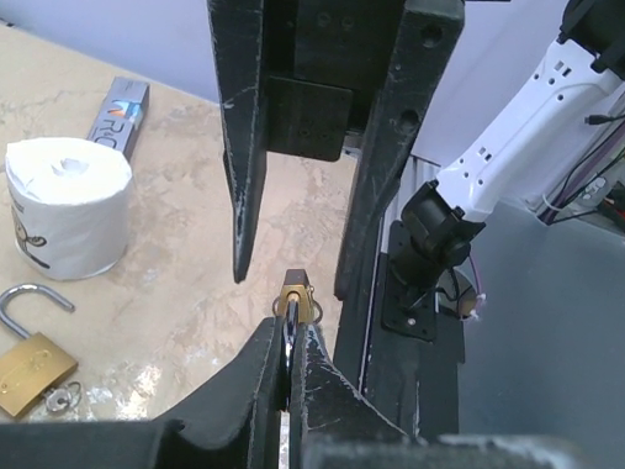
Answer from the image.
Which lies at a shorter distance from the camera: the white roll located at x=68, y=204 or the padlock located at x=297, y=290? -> padlock
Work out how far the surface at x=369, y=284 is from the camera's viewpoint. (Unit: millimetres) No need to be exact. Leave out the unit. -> 632
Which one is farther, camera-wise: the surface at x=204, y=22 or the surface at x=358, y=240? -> surface at x=204, y=22
